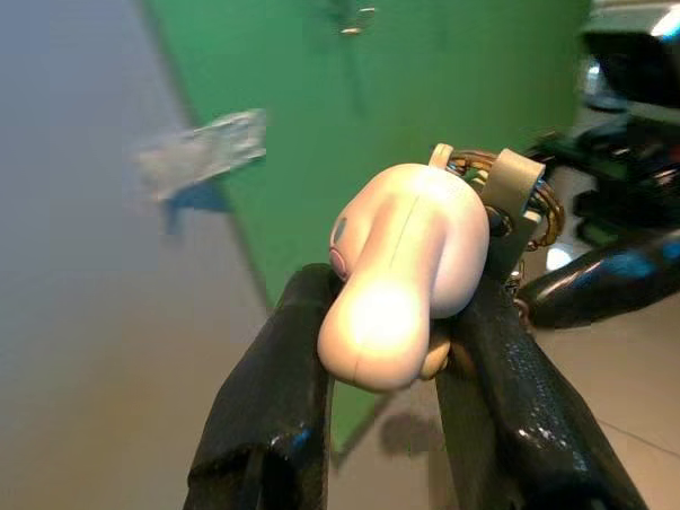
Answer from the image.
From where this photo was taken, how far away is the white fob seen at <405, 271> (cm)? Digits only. 6.8
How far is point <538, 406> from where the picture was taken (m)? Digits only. 0.061
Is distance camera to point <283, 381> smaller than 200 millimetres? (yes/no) Yes.
